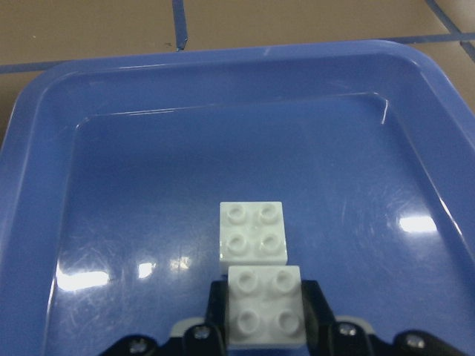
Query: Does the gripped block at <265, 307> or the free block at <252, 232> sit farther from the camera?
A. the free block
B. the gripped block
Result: A
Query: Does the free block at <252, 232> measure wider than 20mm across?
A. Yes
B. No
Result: A
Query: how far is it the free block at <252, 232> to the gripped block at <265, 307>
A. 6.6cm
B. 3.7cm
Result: B
